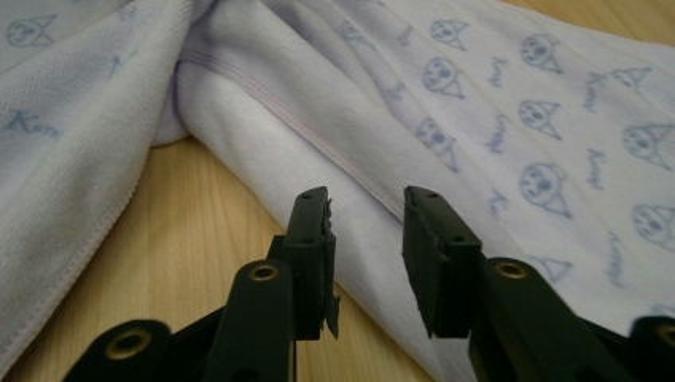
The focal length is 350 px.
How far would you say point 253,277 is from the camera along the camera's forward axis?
0.067 meters

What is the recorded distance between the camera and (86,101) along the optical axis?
141 millimetres

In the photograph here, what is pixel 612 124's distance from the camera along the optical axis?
20.3 cm

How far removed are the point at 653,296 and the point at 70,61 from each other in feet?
0.894

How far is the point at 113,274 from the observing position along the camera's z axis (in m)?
0.143

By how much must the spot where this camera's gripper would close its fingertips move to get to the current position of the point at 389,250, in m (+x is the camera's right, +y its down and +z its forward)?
(0.010, 0.015, 0.013)

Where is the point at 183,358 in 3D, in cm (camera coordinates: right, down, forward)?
(-2.7, 3.0, 6.1)

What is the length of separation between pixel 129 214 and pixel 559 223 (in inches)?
7.94

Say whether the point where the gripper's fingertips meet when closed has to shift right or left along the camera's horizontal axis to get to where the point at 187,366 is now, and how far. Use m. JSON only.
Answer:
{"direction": "left", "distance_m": 0.035}

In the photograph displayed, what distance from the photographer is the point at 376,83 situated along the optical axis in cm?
18.9

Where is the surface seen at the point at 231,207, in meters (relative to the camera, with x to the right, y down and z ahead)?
(-0.049, 0.008, 0.161)

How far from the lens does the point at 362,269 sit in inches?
4.81

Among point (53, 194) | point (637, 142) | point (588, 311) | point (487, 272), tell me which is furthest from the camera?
point (637, 142)

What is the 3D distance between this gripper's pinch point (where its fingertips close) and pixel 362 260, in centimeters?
2.0

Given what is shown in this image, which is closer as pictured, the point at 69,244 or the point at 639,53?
the point at 69,244

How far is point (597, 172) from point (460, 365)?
0.147 m

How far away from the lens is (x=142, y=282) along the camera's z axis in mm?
143

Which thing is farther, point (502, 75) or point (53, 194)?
point (502, 75)

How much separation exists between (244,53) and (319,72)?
0.126 feet

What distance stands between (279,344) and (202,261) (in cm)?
10.9

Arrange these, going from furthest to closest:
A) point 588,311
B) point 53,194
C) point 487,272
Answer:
point 588,311 → point 53,194 → point 487,272

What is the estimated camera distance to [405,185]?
0.118 m

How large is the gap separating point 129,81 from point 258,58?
52 mm

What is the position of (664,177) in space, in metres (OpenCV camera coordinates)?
(0.181, -0.007, 0.190)

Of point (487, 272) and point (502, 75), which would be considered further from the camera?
point (502, 75)

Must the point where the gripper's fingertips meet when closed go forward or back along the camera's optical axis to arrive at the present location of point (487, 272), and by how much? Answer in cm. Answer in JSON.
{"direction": "back", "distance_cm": 4.5}

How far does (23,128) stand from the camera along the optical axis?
0.445 ft
